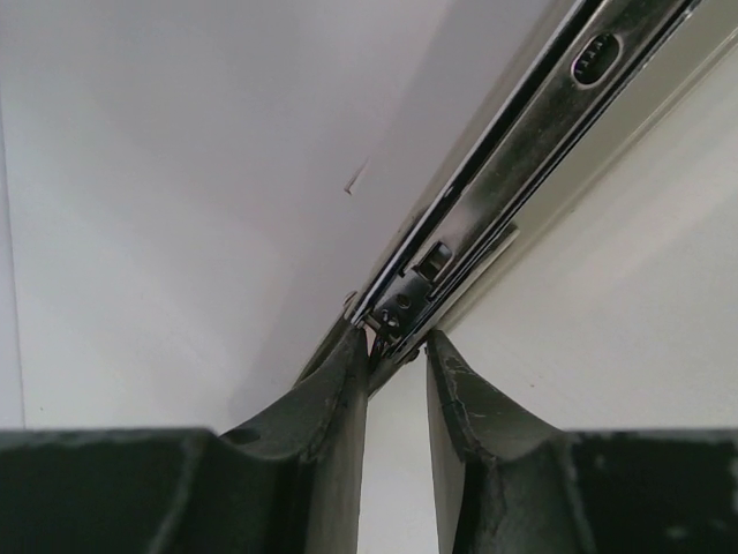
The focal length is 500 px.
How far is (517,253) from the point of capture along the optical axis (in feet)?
0.438

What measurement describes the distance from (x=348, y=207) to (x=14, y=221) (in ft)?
0.747

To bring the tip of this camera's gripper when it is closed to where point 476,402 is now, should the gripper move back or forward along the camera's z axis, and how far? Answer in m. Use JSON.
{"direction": "back", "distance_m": 0.061}

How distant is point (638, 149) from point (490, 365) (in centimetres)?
7.7

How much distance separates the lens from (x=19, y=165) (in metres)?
0.258

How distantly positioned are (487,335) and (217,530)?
12.4cm

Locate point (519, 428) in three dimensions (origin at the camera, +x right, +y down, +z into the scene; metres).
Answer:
(0.023, 0.023, 0.074)

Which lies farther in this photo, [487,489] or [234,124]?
[234,124]

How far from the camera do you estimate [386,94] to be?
0.445ft

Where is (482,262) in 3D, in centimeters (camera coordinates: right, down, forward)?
(2.9, -0.4, 12.7)

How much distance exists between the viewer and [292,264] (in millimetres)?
184

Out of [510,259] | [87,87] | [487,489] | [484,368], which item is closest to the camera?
[487,489]

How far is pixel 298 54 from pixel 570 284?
10.1 centimetres

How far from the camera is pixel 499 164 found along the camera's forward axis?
0.364 ft

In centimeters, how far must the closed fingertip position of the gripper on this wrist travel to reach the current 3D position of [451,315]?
1.9

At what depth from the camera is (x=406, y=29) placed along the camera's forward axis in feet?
0.411

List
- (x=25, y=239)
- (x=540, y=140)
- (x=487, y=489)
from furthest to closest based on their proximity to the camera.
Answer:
(x=25, y=239), (x=540, y=140), (x=487, y=489)

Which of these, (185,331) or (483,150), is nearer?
(483,150)

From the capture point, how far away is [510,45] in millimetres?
114

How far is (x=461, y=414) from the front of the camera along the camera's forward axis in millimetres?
81

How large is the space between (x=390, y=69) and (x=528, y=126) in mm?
46

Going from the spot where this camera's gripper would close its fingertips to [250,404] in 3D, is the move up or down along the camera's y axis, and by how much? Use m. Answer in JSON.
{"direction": "down", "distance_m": 0.042}

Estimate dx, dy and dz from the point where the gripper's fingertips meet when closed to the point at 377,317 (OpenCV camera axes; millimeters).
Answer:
(-6, -7, -7)

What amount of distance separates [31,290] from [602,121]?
0.331 meters

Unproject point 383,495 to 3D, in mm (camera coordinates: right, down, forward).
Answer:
(7, 95, 214)

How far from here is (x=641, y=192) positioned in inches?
4.38

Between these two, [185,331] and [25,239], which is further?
[25,239]
